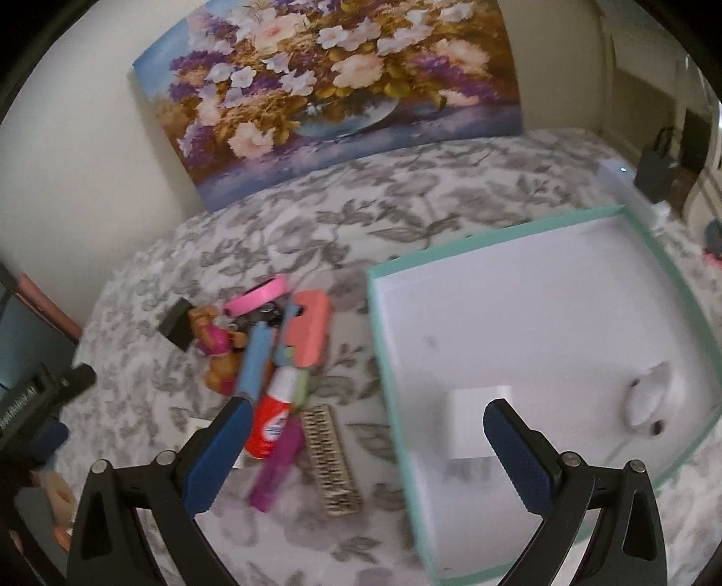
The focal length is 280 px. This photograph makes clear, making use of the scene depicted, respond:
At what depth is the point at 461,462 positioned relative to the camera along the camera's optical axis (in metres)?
0.15

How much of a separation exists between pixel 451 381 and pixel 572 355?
0.10 metres

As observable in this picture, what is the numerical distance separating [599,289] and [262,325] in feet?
0.95

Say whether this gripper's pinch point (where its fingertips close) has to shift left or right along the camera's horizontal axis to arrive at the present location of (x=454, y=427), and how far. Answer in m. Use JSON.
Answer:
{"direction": "right", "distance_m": 0.048}

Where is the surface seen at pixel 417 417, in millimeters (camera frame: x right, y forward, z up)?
(35, 176, -67)

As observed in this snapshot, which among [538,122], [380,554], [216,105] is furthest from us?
[538,122]

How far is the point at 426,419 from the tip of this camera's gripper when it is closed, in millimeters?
67

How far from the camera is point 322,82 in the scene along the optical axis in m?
0.29

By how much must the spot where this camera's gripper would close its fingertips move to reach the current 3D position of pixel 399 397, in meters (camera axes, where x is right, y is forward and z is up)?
(0.022, 0.056, -0.019)

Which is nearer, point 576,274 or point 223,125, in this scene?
point 576,274

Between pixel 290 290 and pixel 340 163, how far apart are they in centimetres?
25.6

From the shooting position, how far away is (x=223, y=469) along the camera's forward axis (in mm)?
75

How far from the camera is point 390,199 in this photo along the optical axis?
307 mm

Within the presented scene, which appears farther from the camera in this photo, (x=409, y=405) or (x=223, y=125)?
(x=223, y=125)

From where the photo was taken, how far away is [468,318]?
0.20 m

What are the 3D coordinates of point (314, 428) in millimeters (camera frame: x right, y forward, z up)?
(-35, 179, -76)

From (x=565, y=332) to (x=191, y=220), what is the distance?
2.120 feet

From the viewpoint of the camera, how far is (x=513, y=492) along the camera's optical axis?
5.13 inches

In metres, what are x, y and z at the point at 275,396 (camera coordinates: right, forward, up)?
(-0.063, 0.181, -0.055)

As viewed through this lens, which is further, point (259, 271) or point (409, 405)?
point (259, 271)

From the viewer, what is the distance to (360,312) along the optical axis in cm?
23.6

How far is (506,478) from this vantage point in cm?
13.7

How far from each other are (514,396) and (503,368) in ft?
0.07

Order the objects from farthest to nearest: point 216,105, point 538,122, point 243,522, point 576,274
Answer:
point 538,122 → point 216,105 → point 576,274 → point 243,522

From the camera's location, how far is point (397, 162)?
352mm

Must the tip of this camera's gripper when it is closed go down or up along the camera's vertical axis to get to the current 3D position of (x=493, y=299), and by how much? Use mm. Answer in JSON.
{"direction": "up", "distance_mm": 51}

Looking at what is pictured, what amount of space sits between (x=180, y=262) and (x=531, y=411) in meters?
0.52
